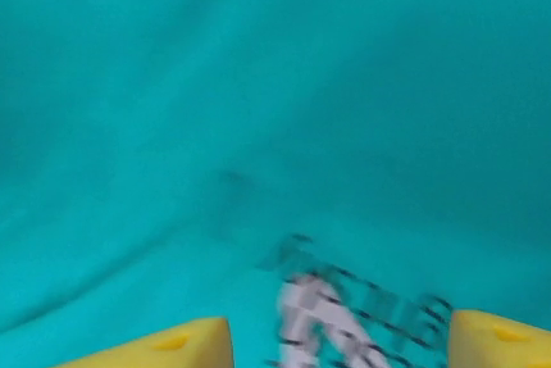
The depth at the inside-out t-shirt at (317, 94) is 21cm.
